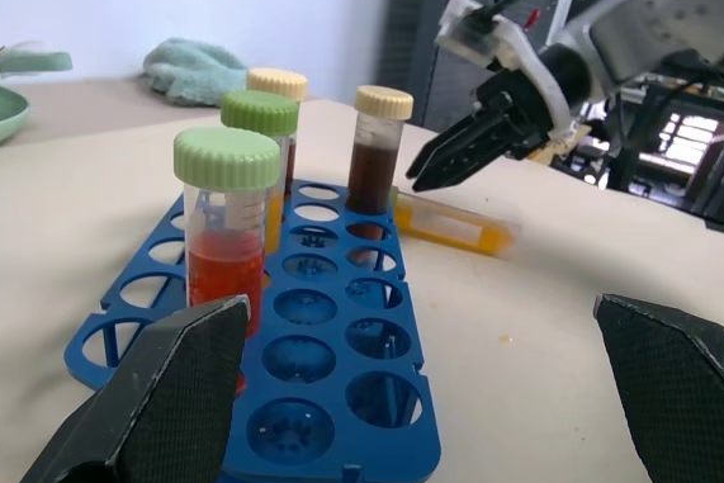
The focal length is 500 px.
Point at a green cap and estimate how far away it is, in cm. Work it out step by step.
Pixel: (217, 159)
Opposite edges: (174, 159), (279, 159)
Span in pixels = 279 − 174 = 105 px
True span ≈ 3.3 cm
Distance from the camera = focal length × true span / span in pixels = 500 × 3.3 / 105 = 15.7 cm
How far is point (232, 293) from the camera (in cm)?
18.0
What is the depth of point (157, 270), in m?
0.22
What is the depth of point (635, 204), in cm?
60.4
